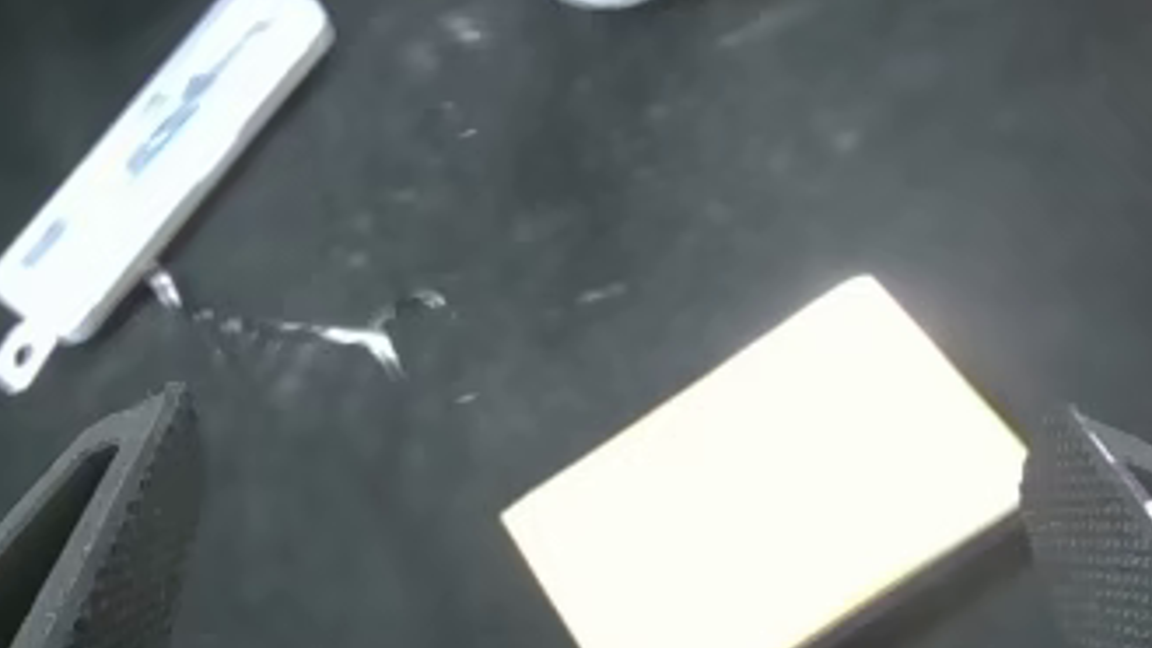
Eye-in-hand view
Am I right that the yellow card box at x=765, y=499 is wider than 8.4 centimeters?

No

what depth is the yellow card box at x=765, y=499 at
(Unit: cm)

24

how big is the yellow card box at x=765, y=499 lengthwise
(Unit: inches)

4

